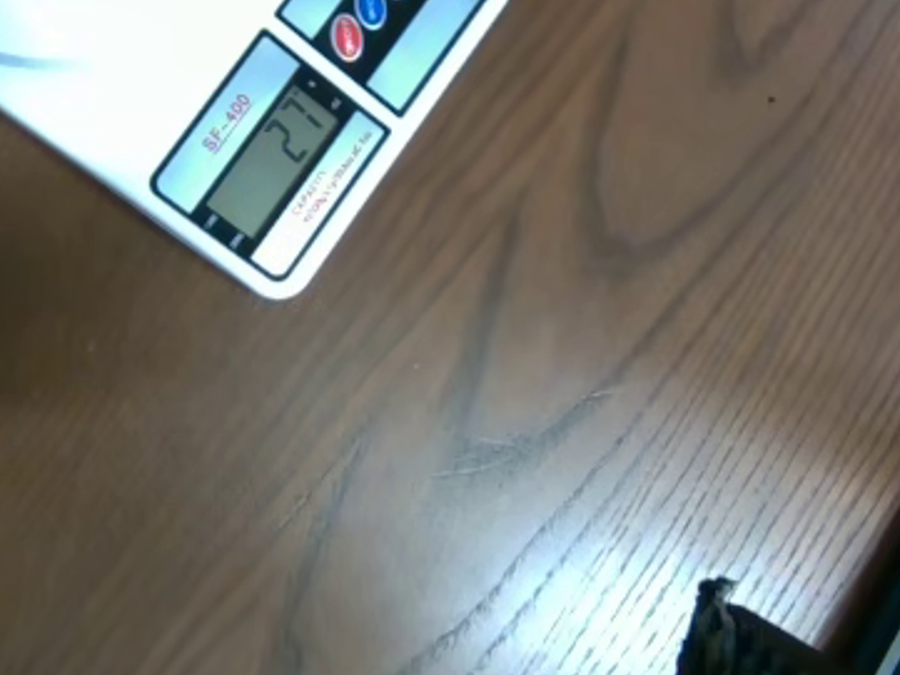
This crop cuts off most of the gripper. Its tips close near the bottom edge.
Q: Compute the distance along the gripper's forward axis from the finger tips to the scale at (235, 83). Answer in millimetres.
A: About 214 millimeters.
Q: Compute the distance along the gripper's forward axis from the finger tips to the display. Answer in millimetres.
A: About 211 millimeters.
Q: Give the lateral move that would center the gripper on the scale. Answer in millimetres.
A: Left by 34 millimeters.
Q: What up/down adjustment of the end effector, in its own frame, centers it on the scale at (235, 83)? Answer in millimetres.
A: Up by 37 millimeters.
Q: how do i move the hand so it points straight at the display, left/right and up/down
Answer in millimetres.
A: Left by 16 millimeters / up by 19 millimeters.
